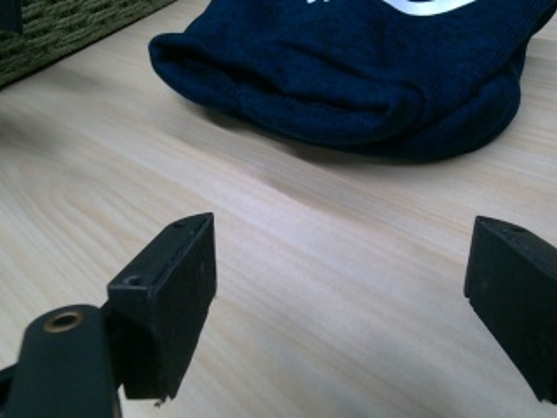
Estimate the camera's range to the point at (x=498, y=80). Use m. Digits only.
0.170
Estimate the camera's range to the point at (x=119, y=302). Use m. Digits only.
0.065
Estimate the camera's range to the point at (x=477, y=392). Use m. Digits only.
0.111
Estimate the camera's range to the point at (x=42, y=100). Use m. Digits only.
0.293
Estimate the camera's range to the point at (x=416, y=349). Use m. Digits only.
0.123
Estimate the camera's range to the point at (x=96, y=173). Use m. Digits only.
0.221
